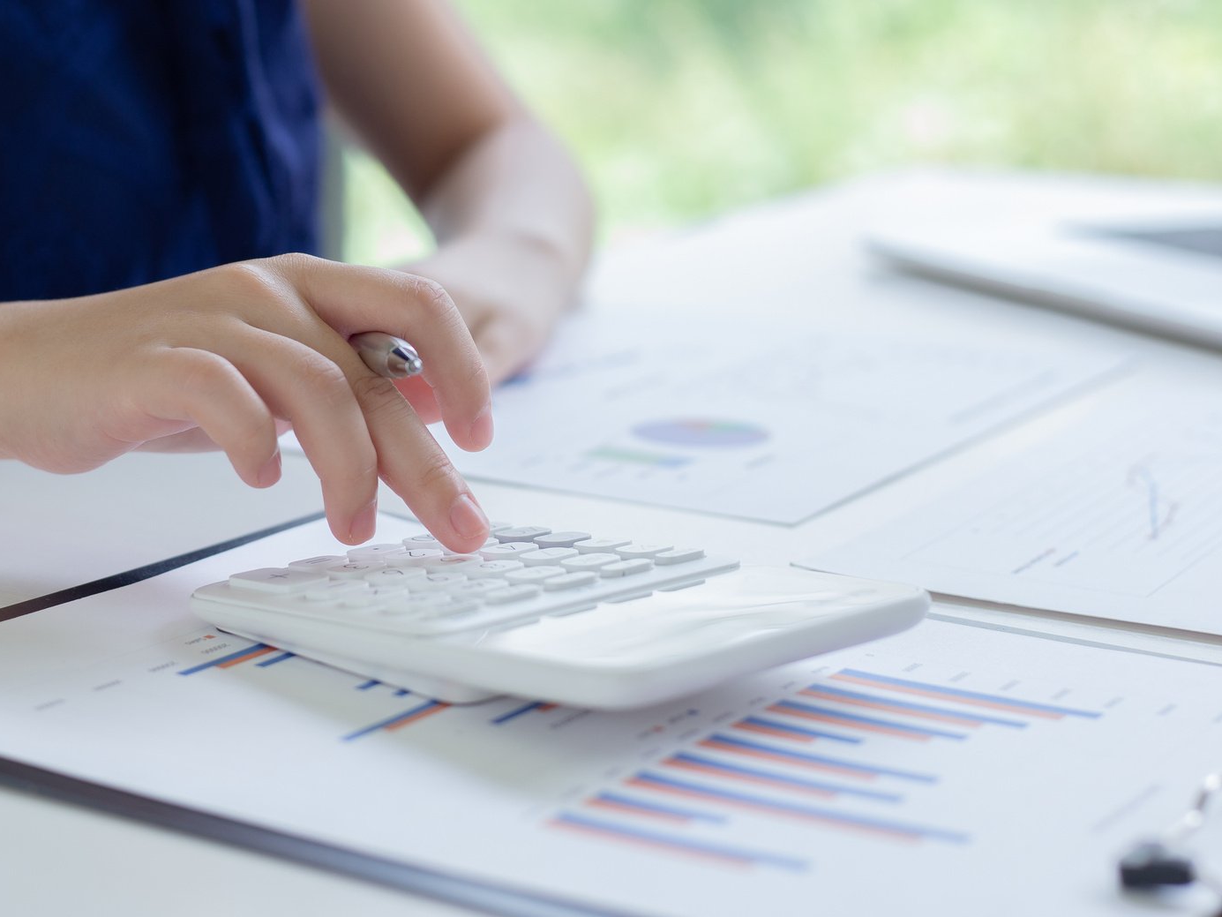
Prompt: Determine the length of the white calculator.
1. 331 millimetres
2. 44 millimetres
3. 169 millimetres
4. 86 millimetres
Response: 3. 169 millimetres

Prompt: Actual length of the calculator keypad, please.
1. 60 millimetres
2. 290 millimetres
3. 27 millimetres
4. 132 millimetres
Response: 4. 132 millimetres

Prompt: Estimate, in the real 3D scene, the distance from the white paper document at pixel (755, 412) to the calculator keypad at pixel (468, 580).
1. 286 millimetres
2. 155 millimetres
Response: 1. 286 millimetres

